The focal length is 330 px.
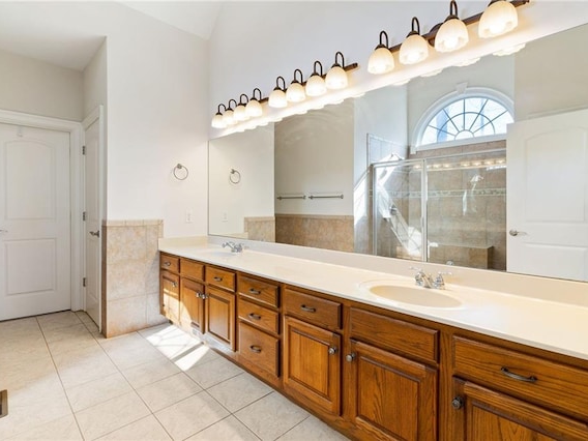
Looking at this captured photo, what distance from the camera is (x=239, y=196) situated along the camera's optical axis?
10.7 feet

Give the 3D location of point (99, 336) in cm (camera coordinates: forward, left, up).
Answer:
(301, 177, -106)

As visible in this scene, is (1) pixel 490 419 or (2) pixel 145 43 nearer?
(1) pixel 490 419

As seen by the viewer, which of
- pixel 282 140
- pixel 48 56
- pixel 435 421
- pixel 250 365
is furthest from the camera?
pixel 48 56

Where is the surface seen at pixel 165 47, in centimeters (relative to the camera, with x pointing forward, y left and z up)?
(321, 125, 169)

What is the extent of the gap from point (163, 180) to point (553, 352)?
10.3 ft

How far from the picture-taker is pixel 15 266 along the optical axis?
345cm

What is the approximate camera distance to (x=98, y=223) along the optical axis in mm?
3127

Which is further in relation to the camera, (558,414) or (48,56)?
(48,56)

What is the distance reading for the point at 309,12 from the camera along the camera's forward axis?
7.86 feet

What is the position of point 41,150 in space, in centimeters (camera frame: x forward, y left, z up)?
(355, 271, 75)

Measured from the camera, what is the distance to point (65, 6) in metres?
2.71

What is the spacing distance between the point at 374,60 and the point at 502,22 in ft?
2.06

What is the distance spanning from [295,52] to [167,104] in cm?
145

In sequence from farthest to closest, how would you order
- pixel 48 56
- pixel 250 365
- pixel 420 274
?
1. pixel 48 56
2. pixel 250 365
3. pixel 420 274

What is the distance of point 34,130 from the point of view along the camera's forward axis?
3500 millimetres

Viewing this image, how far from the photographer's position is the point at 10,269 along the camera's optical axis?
11.3 ft

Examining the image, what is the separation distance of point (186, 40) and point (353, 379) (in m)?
3.43

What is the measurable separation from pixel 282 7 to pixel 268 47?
301mm

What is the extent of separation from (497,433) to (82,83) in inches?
179

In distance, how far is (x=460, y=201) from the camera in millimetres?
1795

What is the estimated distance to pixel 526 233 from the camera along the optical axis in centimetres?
154

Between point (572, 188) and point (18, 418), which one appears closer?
point (572, 188)
